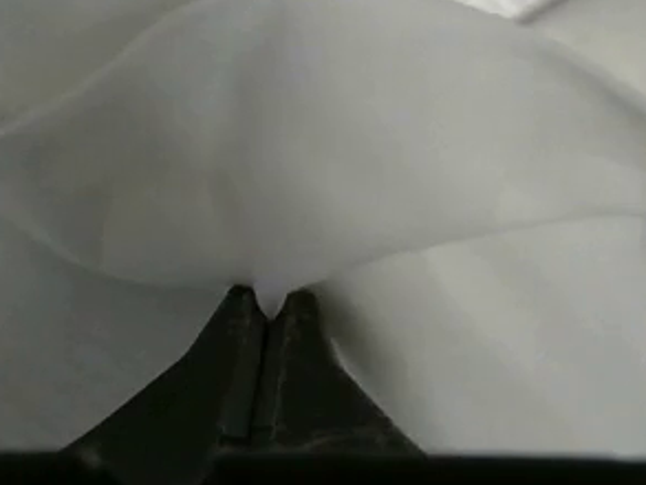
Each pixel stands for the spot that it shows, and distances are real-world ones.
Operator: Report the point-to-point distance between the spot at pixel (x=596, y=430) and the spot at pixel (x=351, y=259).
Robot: A straight line from the spot at pixel (x=596, y=430) to the spot at pixel (x=351, y=259) would be 2.4 inches long.
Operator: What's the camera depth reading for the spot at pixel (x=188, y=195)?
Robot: The spot at pixel (x=188, y=195) appears at a camera distance of 5.9 inches.
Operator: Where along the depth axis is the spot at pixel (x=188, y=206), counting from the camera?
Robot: The z-distance from the camera to the spot at pixel (x=188, y=206) is 5.9 inches.
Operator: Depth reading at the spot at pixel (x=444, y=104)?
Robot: Judging by eye, the spot at pixel (x=444, y=104) is 5.7 inches from the camera.
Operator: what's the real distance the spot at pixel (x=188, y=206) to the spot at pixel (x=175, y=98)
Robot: The segment joining the spot at pixel (x=188, y=206) and the spot at pixel (x=175, y=98) has a length of 0.7 inches.
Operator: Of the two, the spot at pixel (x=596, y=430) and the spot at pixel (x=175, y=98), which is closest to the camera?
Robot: Measured from the camera, the closer of the spot at pixel (x=596, y=430) and the spot at pixel (x=175, y=98) is the spot at pixel (x=175, y=98).
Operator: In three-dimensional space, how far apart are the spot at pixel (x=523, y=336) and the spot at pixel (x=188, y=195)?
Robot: The distance separating the spot at pixel (x=523, y=336) and the spot at pixel (x=188, y=195) is roughly 2.6 inches.
